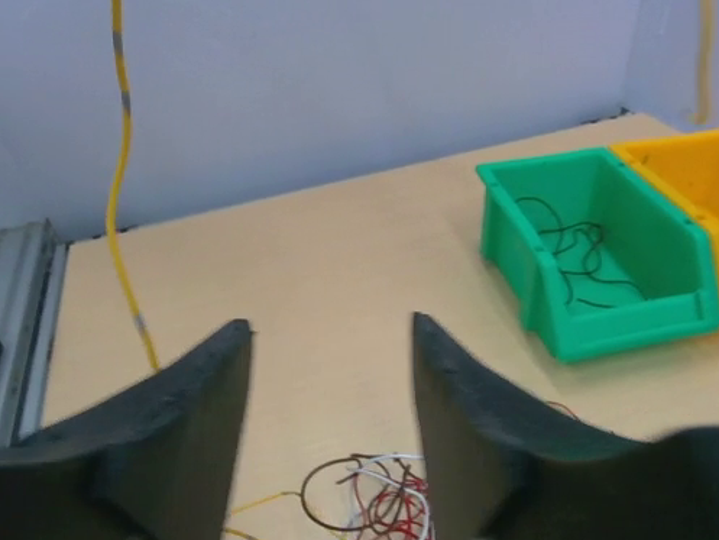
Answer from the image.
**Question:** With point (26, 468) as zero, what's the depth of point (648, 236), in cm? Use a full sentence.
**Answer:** The depth of point (648, 236) exceeds that of point (26, 468) by 40 centimetres.

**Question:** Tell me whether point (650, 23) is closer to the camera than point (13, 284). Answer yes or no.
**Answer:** No.

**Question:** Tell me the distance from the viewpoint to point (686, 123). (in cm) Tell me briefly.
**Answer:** From the lens, point (686, 123) is about 68 centimetres away.

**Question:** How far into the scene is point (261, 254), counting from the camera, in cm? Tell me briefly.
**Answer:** The depth at point (261, 254) is 55 centimetres.

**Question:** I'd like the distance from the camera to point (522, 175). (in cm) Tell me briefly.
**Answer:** The depth of point (522, 175) is 49 centimetres.

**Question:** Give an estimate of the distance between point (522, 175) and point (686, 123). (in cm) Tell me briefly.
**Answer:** Point (522, 175) and point (686, 123) sit about 33 centimetres from each other.

